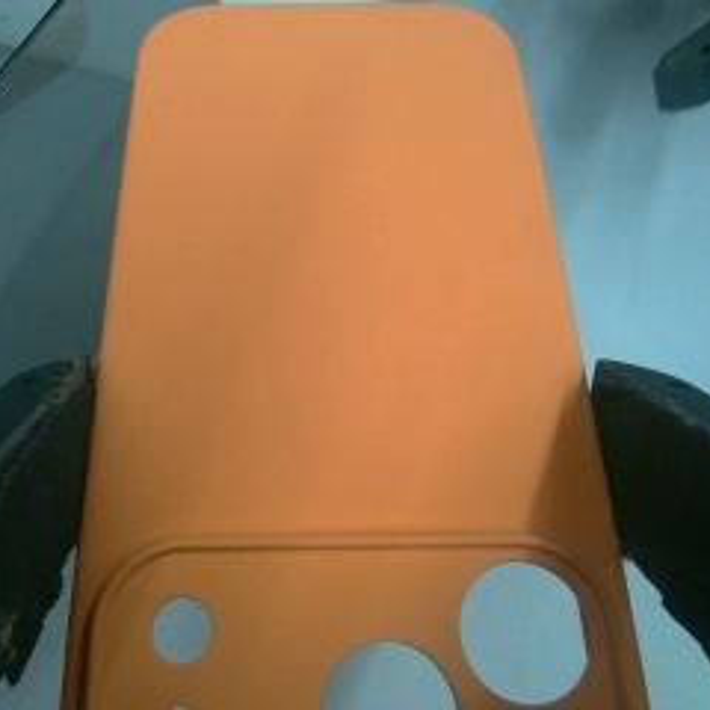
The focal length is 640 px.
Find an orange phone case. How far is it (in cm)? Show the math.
Position in the image: (347, 457)
Endpoints: (102, 357), (581, 357)
Apparent size = 581 - 102 = 479 px
True size ~ 6.6 cm
Distance = focal length * true size / apparent size = 640 * 6.6 / 479 = 8.8 cm
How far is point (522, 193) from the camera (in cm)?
10.0
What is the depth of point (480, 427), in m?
0.09
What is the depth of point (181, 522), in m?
0.08
